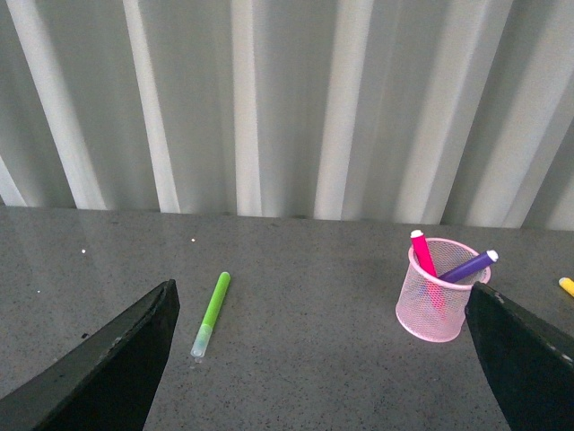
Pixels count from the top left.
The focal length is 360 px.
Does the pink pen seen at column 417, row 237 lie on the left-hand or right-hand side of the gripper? Right.
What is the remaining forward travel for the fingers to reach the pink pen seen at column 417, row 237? Around 0.255 metres.
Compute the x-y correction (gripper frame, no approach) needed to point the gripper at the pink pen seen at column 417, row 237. Right 0.136 metres and down 0.144 metres.
